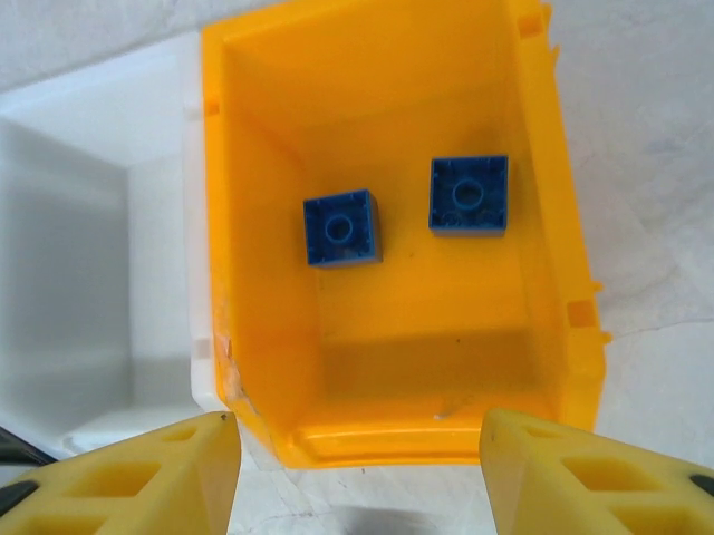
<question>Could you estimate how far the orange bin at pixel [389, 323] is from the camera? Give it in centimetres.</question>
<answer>About 21.3 centimetres</answer>
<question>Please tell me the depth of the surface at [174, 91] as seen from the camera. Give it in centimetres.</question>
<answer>About 19.4 centimetres</answer>
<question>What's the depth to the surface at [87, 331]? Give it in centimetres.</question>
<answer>About 22.4 centimetres</answer>
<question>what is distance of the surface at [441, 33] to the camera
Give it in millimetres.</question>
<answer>About 172 millimetres</answer>
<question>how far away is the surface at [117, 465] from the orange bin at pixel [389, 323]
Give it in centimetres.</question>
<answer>About 15.4 centimetres</answer>
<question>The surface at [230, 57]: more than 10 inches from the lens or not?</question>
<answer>No</answer>
